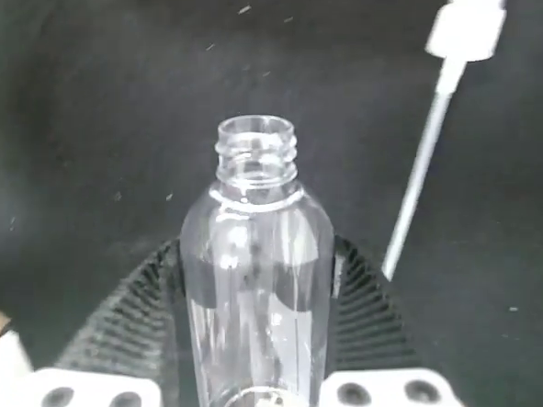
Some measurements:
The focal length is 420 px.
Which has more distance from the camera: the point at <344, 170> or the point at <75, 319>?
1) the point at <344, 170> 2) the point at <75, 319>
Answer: 2
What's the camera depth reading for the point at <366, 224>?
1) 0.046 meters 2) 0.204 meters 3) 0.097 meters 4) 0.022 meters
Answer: 2
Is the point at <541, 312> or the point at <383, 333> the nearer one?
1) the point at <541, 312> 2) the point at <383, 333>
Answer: 2
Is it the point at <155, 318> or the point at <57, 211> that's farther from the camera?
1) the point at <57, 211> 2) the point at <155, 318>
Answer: 1
